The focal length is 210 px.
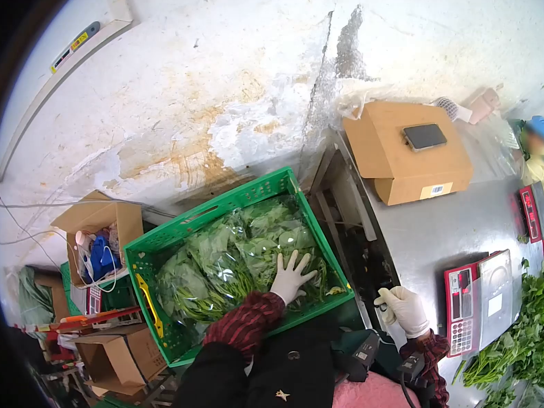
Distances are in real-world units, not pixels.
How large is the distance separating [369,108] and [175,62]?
502mm

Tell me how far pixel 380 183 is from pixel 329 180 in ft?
2.265

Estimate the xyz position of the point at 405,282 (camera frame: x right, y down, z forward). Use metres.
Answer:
(0.356, 0.216, 0.465)

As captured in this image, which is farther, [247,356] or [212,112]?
[212,112]

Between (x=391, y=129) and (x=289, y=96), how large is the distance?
0.950 ft

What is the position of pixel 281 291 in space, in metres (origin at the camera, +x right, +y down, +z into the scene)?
(0.019, 0.233, 0.534)

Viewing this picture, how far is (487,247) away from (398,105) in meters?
0.630

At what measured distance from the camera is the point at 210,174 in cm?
76.6

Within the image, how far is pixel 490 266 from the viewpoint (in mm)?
345

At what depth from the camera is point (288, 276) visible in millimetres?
569

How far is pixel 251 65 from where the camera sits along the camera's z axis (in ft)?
1.211

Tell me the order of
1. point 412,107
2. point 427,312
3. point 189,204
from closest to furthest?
point 427,312 → point 412,107 → point 189,204

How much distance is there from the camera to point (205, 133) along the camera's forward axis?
54.4cm

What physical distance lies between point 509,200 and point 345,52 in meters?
0.997

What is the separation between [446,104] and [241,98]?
744 millimetres

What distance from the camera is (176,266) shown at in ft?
2.151

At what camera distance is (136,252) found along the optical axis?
0.606 m

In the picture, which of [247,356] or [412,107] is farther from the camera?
[412,107]

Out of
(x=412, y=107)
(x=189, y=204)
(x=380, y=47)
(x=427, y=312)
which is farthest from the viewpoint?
(x=189, y=204)

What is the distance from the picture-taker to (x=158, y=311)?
1.904ft

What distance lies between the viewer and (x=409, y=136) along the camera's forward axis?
17.94 inches

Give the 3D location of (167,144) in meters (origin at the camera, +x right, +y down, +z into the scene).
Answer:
(-0.298, -0.166, 0.526)
